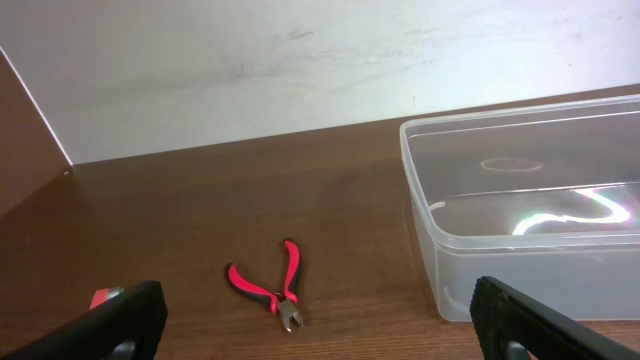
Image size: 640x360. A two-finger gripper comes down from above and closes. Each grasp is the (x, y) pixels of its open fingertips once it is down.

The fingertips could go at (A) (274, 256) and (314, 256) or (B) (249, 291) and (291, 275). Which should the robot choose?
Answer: A

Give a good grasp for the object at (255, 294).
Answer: [[226, 300], [313, 266]]

